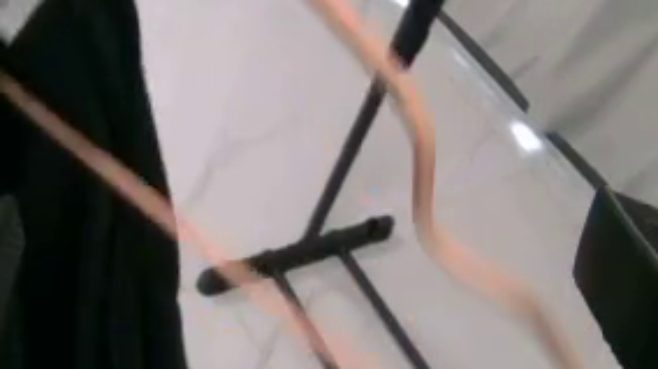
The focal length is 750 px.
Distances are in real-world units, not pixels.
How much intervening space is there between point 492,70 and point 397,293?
72.0cm

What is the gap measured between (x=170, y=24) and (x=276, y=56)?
0.800 feet

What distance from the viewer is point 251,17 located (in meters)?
1.744

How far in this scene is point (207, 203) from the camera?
53.45 inches

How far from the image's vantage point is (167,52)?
5.190 feet

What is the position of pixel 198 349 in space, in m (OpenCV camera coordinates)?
(-0.209, 0.261, 1.166)

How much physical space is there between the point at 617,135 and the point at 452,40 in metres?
0.460

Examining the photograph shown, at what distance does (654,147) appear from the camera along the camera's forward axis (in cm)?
162.1

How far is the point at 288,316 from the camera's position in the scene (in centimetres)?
123.2

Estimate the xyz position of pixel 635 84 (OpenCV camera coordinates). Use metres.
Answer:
(0.622, -0.201, 1.627)

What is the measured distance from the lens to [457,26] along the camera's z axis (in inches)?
75.53

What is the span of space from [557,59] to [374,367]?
0.839 meters

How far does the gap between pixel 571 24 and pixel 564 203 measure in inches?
14.83

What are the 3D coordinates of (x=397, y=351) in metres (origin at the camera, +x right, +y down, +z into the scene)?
(0.114, 0.285, 1.287)

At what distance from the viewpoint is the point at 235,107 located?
154.4 cm

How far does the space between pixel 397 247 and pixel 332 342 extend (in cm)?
26.3

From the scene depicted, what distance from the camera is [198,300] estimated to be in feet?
4.012

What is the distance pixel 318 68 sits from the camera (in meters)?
1.699
